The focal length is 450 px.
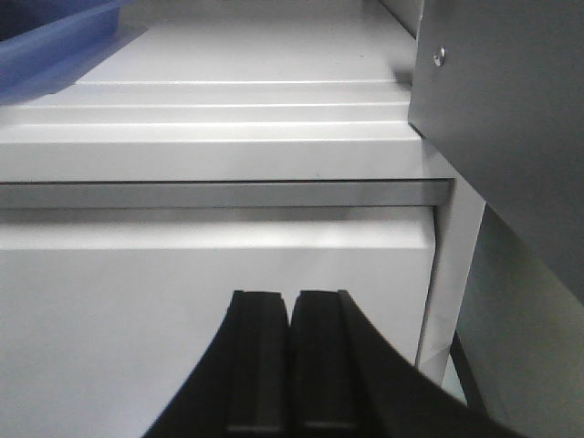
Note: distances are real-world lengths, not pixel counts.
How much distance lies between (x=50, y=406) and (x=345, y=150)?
0.264 metres

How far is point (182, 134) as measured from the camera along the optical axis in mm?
229

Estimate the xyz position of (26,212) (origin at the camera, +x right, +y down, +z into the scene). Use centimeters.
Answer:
(-14.8, 0.4, 25.4)

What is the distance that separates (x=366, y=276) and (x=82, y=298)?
0.167 meters

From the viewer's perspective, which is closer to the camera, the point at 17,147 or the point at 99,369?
the point at 17,147

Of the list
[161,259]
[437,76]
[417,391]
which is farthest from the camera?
[161,259]

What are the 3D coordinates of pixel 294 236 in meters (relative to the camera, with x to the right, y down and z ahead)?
(0.002, 0.019, 0.259)

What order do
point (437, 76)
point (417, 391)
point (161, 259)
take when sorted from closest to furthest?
point (417, 391)
point (437, 76)
point (161, 259)

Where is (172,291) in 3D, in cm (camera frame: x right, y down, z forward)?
(-7.0, 5.2, 26.7)

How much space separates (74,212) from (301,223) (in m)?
0.129

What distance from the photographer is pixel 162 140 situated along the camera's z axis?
226mm

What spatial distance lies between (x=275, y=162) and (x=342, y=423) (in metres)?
0.172

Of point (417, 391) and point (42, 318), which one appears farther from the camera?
point (42, 318)

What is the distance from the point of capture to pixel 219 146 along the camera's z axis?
22.8 centimetres

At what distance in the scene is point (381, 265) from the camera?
261 mm

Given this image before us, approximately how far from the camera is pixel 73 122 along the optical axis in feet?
0.783

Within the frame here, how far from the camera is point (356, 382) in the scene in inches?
3.08

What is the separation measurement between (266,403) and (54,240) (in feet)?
0.734

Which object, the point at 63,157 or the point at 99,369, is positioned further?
the point at 99,369

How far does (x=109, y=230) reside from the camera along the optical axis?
260mm

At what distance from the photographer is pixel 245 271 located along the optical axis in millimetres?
262

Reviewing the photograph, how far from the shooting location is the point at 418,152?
23.5 cm

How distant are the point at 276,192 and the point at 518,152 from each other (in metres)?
0.119
